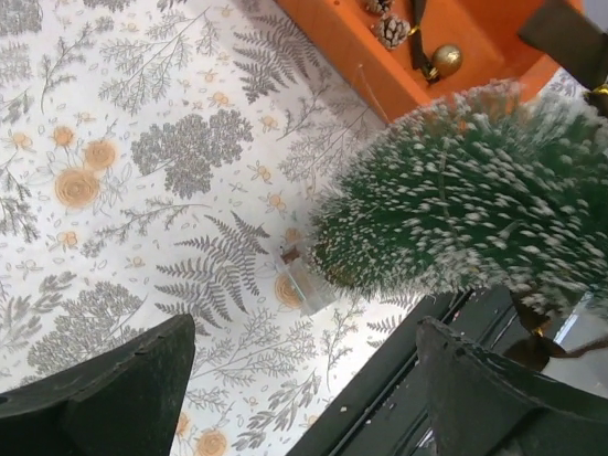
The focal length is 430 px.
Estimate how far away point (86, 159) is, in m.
0.428
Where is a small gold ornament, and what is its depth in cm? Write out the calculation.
Pixel: (447, 57)
Edge pixels: (433, 60), (461, 60)
Size in pixels = 461 - 433 = 28 px
True size ≈ 3.5 cm
Depth = focal length · true size / size in pixels = 430 · 3.5 / 28 = 53.8 cm
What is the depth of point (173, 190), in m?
0.446
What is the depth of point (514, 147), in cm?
14.0
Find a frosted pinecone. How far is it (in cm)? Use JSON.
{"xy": [391, 30], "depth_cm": 51.0}
